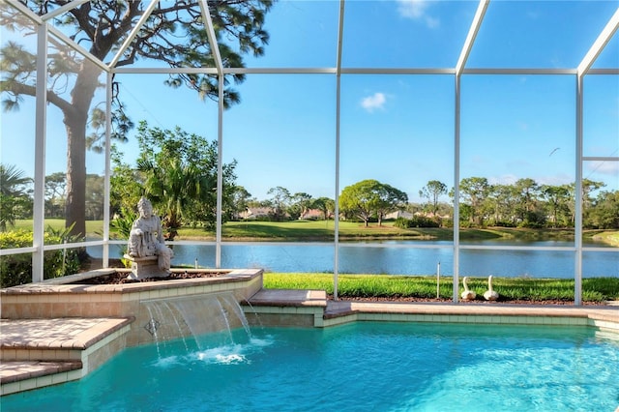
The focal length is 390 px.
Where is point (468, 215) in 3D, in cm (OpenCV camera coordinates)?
(306, 18, 742)

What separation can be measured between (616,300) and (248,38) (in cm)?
812

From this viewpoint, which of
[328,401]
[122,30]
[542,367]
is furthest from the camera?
[122,30]

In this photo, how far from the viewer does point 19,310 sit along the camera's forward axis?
452 cm

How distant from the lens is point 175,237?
7973mm

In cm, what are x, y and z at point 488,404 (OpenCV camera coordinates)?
(156, 173, 335)

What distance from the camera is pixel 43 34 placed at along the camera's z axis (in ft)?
17.5

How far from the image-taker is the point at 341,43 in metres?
6.26

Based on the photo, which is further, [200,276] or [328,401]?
[200,276]

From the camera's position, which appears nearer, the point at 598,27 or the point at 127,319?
the point at 127,319

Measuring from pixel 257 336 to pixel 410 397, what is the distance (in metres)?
2.40

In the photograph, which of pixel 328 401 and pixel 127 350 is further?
pixel 127 350

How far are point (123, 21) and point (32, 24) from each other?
84.6 inches

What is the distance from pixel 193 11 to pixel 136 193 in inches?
152

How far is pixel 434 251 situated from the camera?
8.27m

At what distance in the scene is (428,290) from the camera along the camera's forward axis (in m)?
6.98

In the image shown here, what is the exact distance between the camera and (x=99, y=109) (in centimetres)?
680

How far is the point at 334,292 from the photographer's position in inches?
270

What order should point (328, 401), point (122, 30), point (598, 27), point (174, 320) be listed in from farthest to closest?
1. point (122, 30)
2. point (598, 27)
3. point (174, 320)
4. point (328, 401)

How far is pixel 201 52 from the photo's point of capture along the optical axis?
24.0ft

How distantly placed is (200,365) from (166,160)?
217 inches

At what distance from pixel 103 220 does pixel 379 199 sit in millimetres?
5218

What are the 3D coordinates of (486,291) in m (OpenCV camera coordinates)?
(3.15, 1.52, 6.85)
